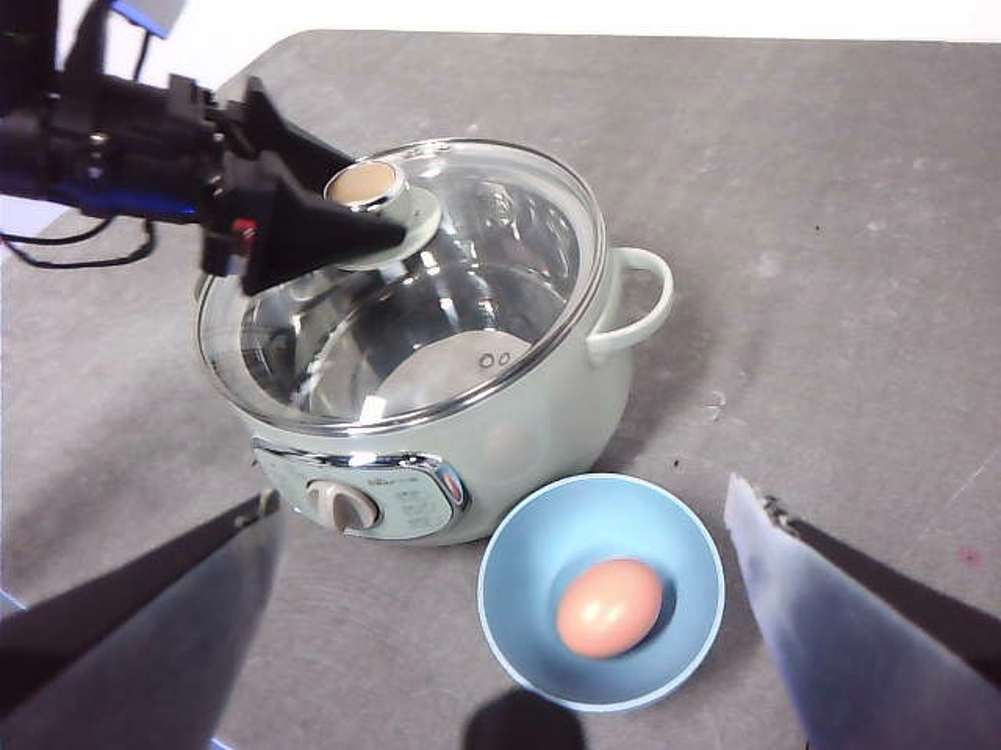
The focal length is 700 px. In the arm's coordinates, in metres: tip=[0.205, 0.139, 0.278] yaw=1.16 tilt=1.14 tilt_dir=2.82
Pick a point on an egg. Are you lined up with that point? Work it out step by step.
Egg: pixel (609, 607)
Where the gripper would land, going straight down: below the image
Gap right in the image ≈ 0.010 m
Gap up in the image ≈ 0.087 m
Image right, in the arm's axes = (cos(yaw), sin(yaw)) = (cos(1.16), sin(1.16)) = (0.399, 0.917)
Image up, in the arm's axes = (-sin(yaw), cos(yaw)) = (-0.917, 0.399)
Move = gap right × image right + gap up × image up = 0.010 × (0.399, 0.917) + 0.087 × (-0.917, 0.399) = (-0.076, 0.044) m
Goal = tip + move = (0.205, 0.139) + (-0.076, 0.044) = (0.129, 0.183) m
Distance to move = √((-0.076)² + 0.044²) = 0.088 m
Lined up (within 0.02 m)? 0.088 ≥ 0.02, so no
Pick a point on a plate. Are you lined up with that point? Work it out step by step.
Plate: pixel (516, 600)
Where the gripper would land, going straight down: below the image
Gap right in the image ≈ -0.039 m
Gap up in the image ≈ 0.100 m
Image right, in the arm's axes = (cos(yaw), sin(yaw)) = (cos(1.16), sin(1.16)) = (0.399, 0.917)
Image up, in the arm's axes = (-sin(yaw), cos(yaw)) = (-0.917, 0.399)
Move = gap right × image right + gap up × image up = -0.039 × (0.399, 0.917) + 0.100 × (-0.917, 0.399) = (-0.107, 0.004) m
Goal = tip + move = (0.205, 0.139) + (-0.107, 0.004) = (0.098, 0.143) m
Distance to move = √((-0.107)² + 0.004²) = 0.107 m
Lined up (within 0.02 m)? 0.107 ≥ 0.02, so no
